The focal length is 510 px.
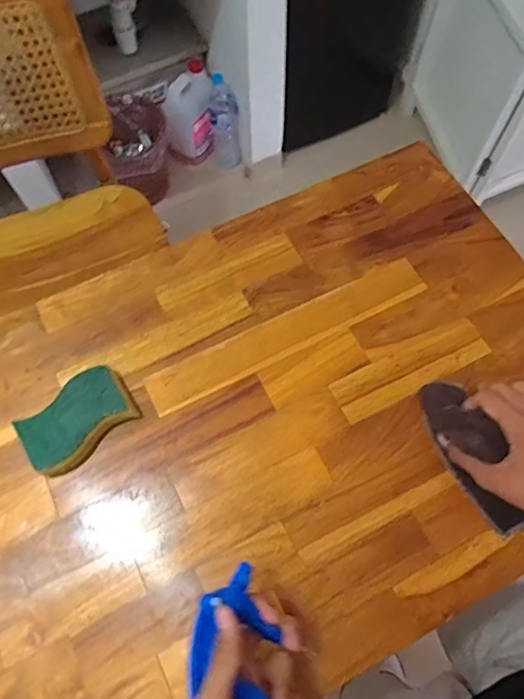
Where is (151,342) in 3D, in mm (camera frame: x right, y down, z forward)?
(-127, -8, 578)

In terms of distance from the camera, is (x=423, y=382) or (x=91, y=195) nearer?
(x=423, y=382)

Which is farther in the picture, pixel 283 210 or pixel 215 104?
pixel 215 104

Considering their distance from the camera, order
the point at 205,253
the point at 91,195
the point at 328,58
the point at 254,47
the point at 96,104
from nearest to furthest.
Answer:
1. the point at 205,253
2. the point at 96,104
3. the point at 91,195
4. the point at 254,47
5. the point at 328,58

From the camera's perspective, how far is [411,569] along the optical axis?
1.568ft

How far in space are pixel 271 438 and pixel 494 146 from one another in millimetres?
1323

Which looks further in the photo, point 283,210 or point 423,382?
point 283,210

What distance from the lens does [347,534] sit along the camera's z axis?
0.490 metres

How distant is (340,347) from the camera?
0.568 meters

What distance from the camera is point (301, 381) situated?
556mm

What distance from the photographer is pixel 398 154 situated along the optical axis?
70.0 cm

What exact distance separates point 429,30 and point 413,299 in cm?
134.9

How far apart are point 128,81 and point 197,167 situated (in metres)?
0.338

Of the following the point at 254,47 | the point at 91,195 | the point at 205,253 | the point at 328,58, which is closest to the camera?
the point at 205,253

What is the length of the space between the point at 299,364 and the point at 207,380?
0.340 ft

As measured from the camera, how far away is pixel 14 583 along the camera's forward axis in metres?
0.481

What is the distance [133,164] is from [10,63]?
770mm

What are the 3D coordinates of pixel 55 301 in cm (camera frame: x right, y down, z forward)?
(-24.7, -5.7, 60.4)

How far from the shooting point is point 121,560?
1.600 ft

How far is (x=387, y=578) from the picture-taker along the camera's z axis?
47.5 cm

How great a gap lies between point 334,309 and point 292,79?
5.247ft

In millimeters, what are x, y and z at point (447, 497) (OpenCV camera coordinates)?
(186, 148, 504)

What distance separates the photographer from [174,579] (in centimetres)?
47.6
